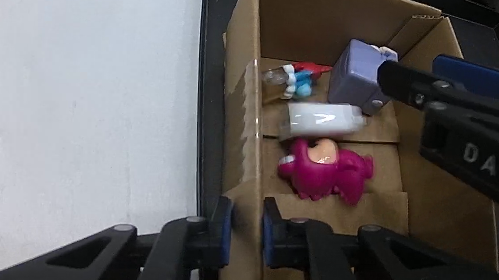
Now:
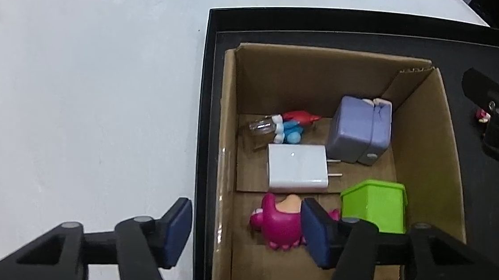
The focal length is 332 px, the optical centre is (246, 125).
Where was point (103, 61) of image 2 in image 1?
out of view
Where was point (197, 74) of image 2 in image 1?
[187, 16]
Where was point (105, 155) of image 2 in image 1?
[79, 97]
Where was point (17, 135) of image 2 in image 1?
out of view
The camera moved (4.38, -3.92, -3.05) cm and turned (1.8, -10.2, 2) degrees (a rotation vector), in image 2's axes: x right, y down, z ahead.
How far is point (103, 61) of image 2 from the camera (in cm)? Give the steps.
Same point in image 1: out of view, so can't triangulate
Estimated depth ~ 34.1 cm
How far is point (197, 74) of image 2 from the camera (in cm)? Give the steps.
Same point in image 1: (187, 16)
Lens distortion: too large to triangulate
Estimated depth ~ 33.0 cm
